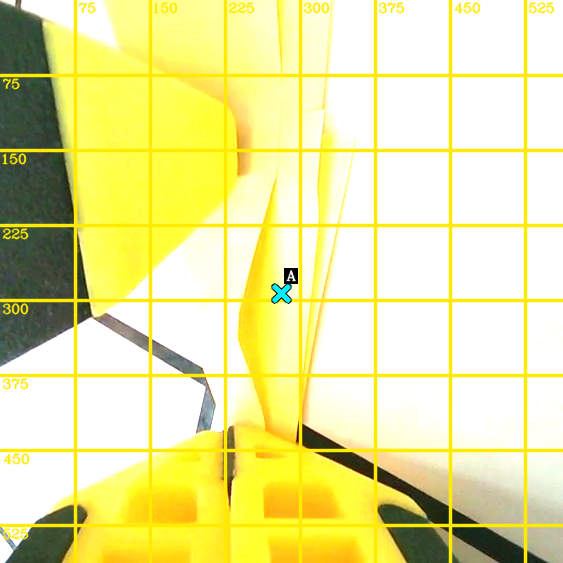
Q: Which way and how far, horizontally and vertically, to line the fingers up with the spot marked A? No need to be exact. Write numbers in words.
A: Nine millimetres to the right, thirty-three millimetres up
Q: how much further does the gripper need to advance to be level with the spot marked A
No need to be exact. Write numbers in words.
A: Eight millimetres
